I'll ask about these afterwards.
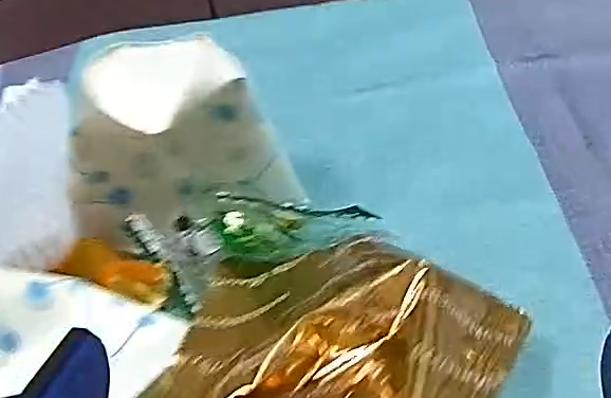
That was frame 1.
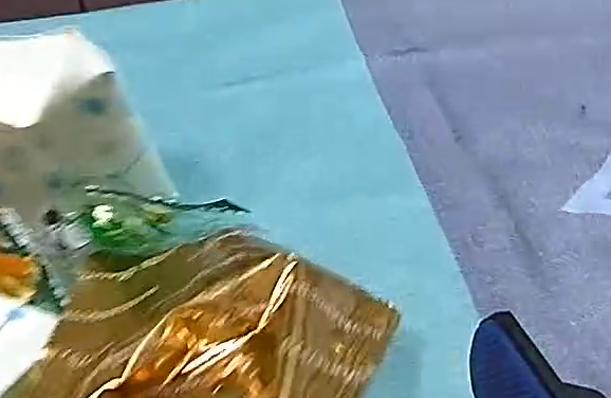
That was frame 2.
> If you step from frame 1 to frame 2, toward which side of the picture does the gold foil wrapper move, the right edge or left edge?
left edge
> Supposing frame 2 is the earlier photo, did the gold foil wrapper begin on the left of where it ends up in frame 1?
yes
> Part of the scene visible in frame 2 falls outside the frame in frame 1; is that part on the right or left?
right
